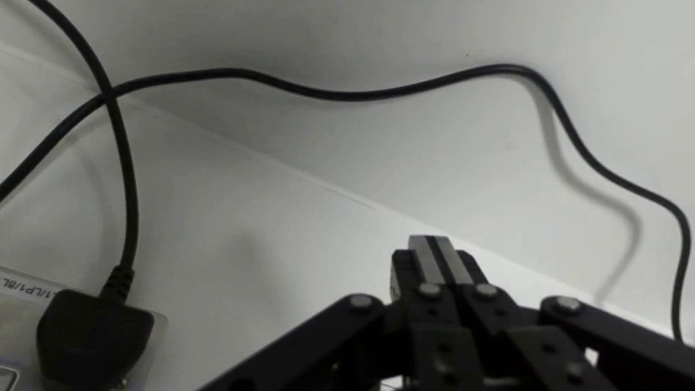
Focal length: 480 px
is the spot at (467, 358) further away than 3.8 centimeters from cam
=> yes
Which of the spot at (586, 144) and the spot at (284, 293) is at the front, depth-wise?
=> spot at (284, 293)
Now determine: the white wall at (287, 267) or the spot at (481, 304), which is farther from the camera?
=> white wall at (287, 267)
